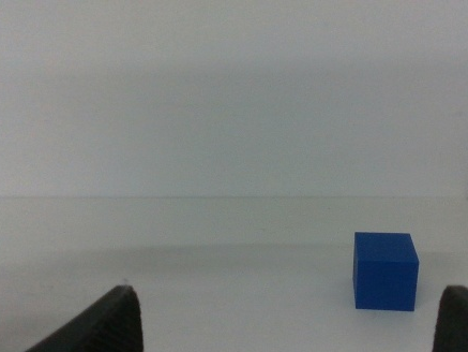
The gripper's remaining advance to be level with the blue cube seen at (385, 255) is 11 inches.
